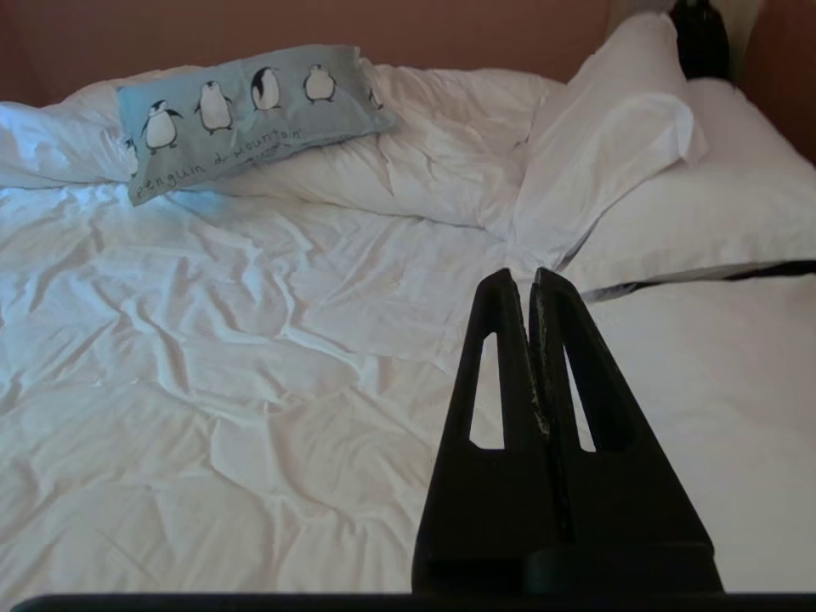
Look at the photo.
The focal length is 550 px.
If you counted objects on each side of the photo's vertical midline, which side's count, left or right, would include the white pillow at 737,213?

Right

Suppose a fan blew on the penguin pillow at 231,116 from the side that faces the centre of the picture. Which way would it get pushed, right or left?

Left

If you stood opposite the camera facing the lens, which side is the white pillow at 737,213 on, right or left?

Left

